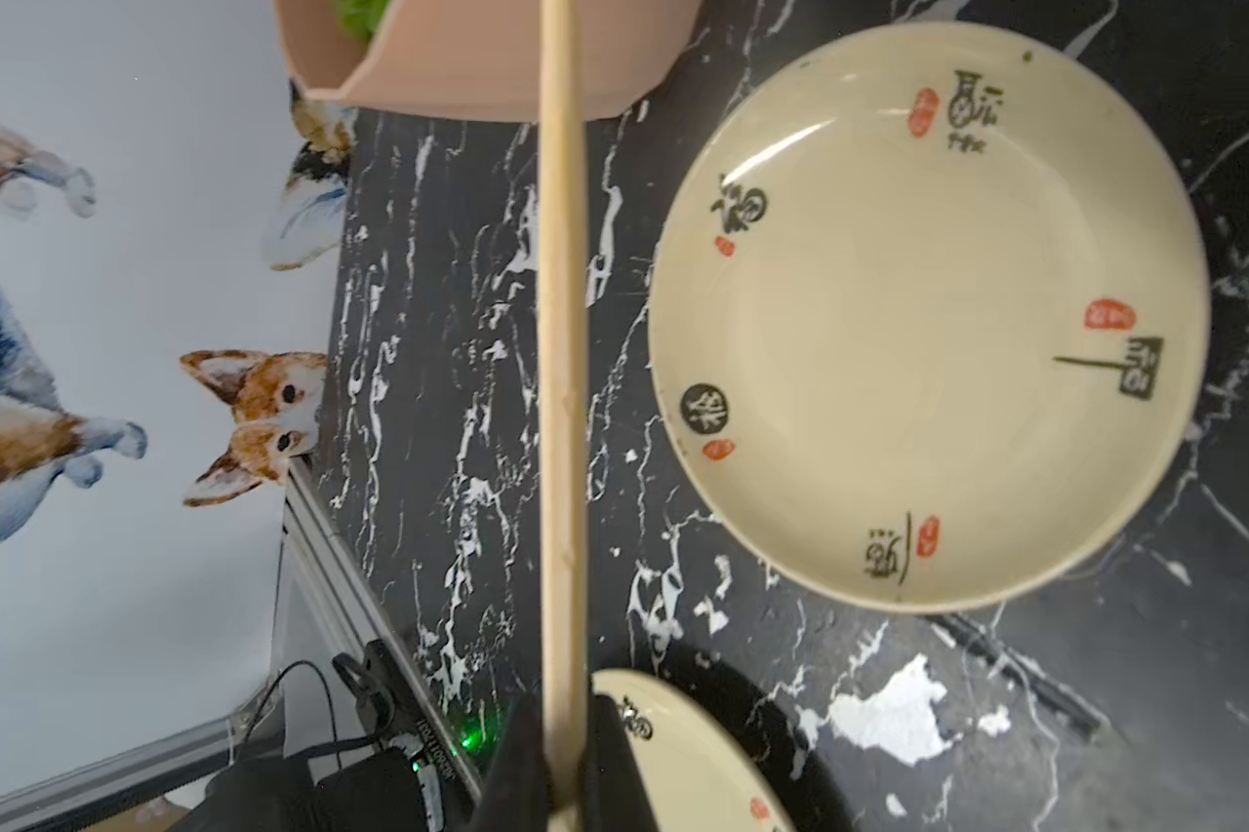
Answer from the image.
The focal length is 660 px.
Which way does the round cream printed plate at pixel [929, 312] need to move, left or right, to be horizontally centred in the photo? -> left
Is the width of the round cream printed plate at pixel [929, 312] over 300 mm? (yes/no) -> no
